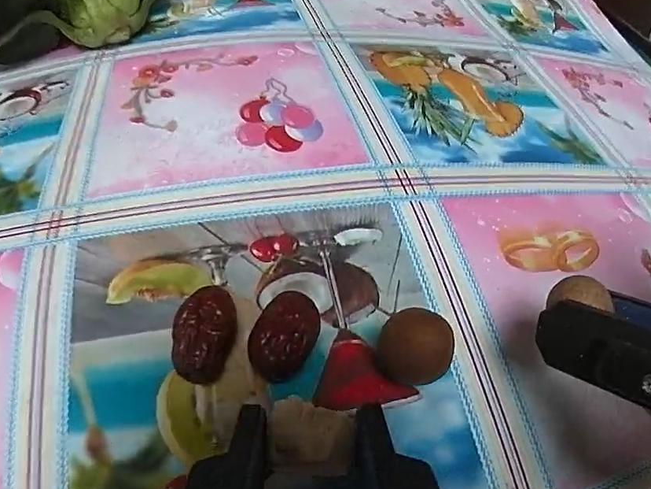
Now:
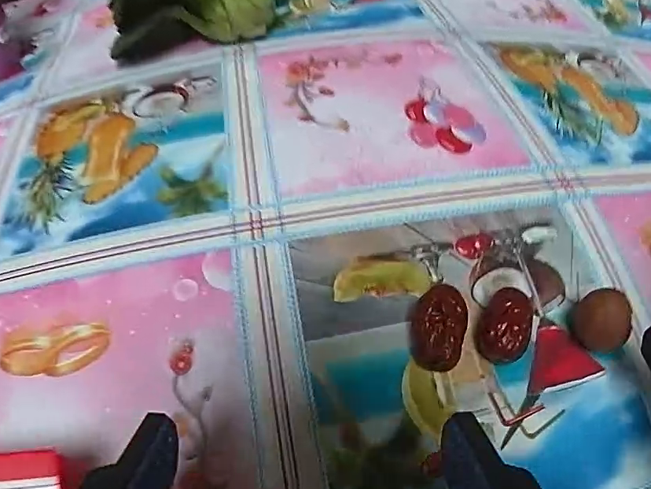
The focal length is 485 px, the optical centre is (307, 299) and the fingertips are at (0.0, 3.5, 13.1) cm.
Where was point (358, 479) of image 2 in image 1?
out of view
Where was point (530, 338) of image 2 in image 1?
[313, 352]
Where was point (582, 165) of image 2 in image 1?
[433, 165]
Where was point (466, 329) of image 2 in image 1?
[235, 337]
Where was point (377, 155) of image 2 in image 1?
[195, 155]
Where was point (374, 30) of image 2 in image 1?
[240, 33]
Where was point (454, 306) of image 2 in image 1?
[214, 310]
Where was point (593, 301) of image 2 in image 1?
[406, 315]
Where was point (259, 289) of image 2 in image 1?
[40, 288]
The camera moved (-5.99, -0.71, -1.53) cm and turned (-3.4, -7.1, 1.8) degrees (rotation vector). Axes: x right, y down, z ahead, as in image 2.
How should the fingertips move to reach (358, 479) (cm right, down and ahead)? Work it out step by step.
In image 1: out of view, so can't triangulate
Estimated depth ≈ 14.7 cm
Right of the camera ≈ 1.6 cm
Down from the camera ≈ 5.8 cm
From the fingertips = (right, down, depth) − fingertips = (1.6, 5.8, 14.7) − (0.0, 3.5, 13.1) = (1.6, 2.3, 1.6) cm
Would the fingertips close on that exact spot? no
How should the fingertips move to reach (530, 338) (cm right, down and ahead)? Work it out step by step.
In image 1: (313, 352)
Lens distortion: too large to triangulate
Estimated depth ≈ 16.8 cm
Right of the camera ≈ 8.4 cm
Down from the camera ≈ 1.5 cm
From the fingertips = (right, down, depth) − fingertips = (8.4, 1.5, 16.8) − (0.0, 3.5, 13.1) = (8.4, -2.0, 3.7) cm
Would the fingertips close on that exact spot? no
